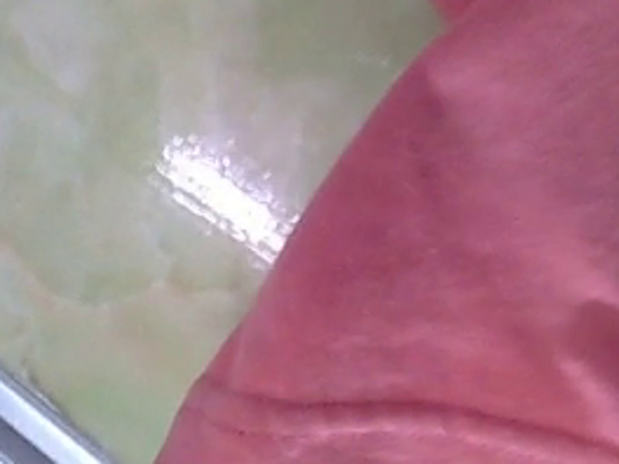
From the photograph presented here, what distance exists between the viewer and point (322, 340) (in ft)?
0.558

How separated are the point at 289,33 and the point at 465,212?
54 mm

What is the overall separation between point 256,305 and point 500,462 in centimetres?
5.5

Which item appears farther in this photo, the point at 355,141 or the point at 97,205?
the point at 97,205

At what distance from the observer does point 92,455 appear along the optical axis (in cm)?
22.1

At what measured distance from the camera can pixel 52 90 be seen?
0.209 metres

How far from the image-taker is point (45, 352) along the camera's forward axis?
8.73 inches

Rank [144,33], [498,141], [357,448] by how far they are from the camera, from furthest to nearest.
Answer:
[144,33]
[357,448]
[498,141]

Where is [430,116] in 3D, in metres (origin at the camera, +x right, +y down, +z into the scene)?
(0.021, -0.020, 0.156)

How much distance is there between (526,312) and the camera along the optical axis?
160mm

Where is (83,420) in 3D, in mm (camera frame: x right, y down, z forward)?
(-52, 44, 220)

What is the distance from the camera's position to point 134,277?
208mm

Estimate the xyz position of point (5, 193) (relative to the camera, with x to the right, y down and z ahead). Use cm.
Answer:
(-7.0, -0.9, 21.9)

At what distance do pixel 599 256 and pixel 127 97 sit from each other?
10.7 cm

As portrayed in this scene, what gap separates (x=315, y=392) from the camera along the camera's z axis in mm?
174

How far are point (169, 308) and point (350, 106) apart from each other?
62mm

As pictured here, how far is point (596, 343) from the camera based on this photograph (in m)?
0.156

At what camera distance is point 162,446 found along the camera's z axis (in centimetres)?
20.0

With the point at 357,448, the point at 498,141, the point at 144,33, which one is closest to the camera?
the point at 498,141

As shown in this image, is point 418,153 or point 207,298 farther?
point 207,298

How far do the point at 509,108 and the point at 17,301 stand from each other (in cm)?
13.0

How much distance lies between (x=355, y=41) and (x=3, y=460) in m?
0.135
